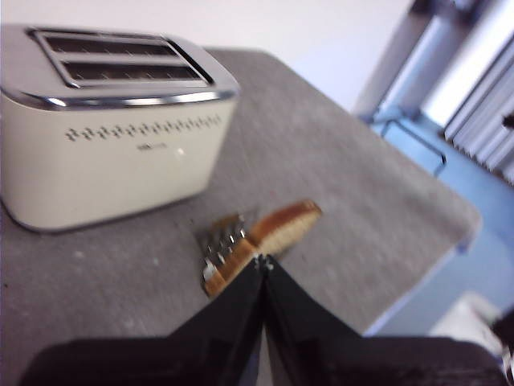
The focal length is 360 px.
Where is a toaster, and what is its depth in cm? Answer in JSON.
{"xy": [113, 153], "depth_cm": 36.3}
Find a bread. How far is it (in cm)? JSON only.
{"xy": [277, 233], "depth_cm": 35.2}
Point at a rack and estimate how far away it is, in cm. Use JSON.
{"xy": [221, 245], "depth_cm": 48.2}
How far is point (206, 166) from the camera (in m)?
0.479
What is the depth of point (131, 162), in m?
0.385
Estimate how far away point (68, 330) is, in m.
0.341
